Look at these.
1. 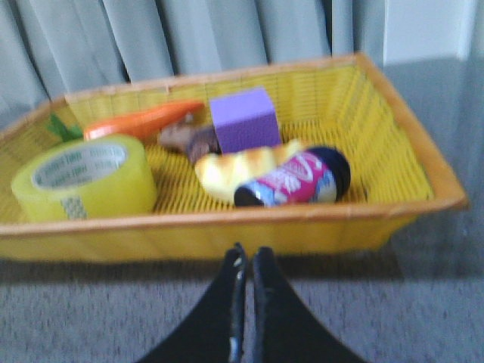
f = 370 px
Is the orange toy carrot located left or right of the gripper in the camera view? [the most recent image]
Left
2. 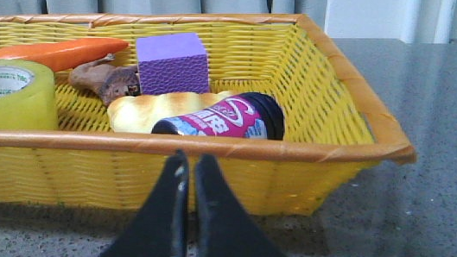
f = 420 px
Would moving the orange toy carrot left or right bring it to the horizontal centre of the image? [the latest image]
Right
